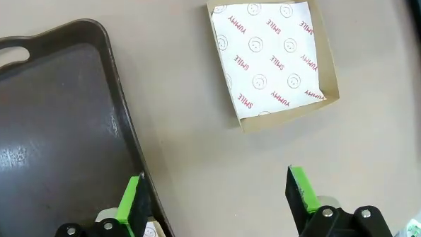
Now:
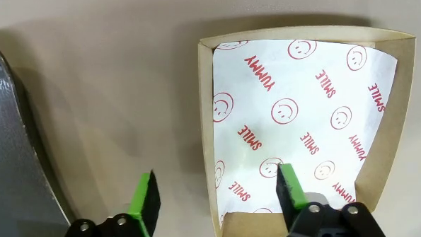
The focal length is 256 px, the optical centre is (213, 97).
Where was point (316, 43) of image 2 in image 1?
[260, 4]
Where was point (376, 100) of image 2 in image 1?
[307, 29]
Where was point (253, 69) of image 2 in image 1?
[233, 23]
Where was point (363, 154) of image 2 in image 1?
[315, 66]
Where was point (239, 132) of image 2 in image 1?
[234, 59]
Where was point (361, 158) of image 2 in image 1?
[314, 69]
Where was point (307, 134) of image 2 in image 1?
[273, 57]
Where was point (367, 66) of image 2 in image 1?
[294, 14]
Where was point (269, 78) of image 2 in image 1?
[242, 27]
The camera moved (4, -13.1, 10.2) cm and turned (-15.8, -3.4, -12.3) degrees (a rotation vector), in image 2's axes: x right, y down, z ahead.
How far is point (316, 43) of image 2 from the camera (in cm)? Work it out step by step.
Same point in image 1: (260, 4)
Lens distortion: too large to triangulate
Depth by eye ≈ 13.9 cm
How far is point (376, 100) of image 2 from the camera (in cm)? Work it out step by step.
Same point in image 1: (307, 29)
Lens distortion: too large to triangulate
Depth by eye ≈ 15.5 cm
